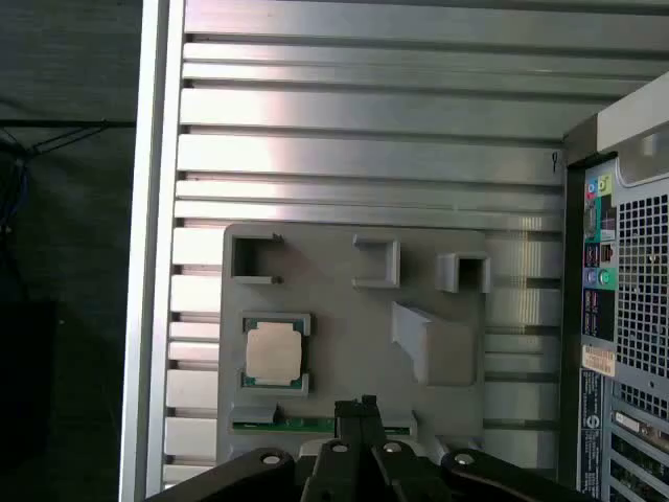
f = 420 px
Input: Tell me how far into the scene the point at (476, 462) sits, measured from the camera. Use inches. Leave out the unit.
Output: 4.0
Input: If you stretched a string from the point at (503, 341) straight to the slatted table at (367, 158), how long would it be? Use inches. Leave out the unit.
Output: 7.6
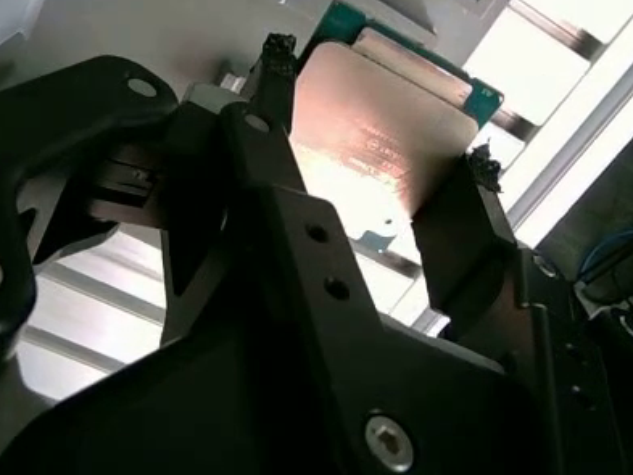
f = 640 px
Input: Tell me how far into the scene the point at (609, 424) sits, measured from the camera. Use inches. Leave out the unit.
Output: 3.3
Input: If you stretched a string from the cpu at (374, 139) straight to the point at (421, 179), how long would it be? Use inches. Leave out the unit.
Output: 0.6
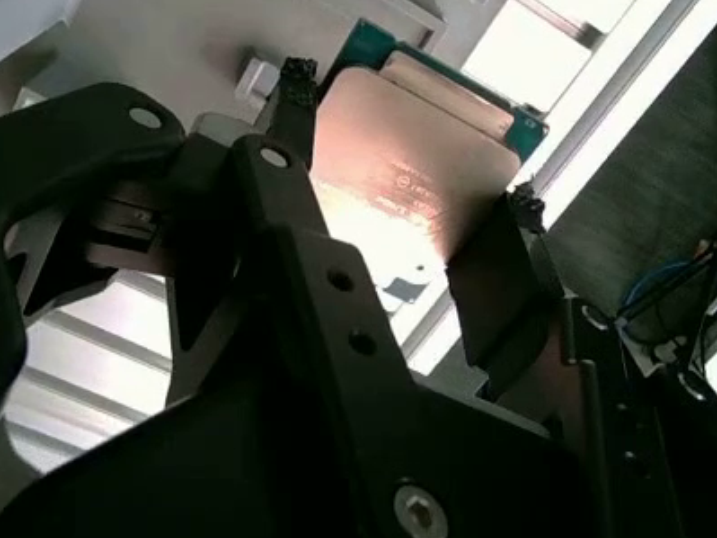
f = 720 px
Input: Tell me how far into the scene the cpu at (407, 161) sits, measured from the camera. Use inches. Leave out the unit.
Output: 5.7
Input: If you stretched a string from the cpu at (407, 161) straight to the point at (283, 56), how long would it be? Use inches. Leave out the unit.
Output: 5.9
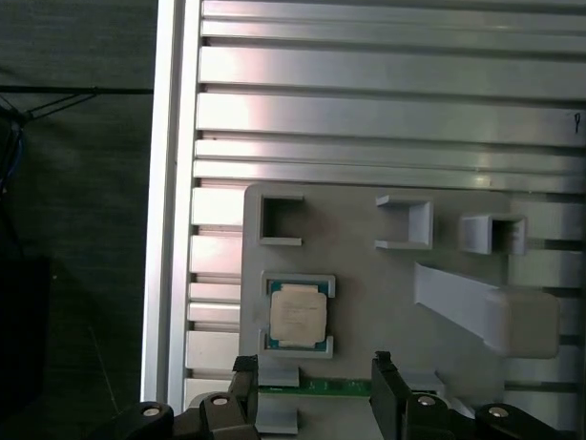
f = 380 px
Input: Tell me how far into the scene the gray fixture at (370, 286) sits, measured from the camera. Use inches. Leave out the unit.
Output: 12.1
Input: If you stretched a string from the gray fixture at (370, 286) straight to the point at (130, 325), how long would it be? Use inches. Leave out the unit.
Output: 41.5
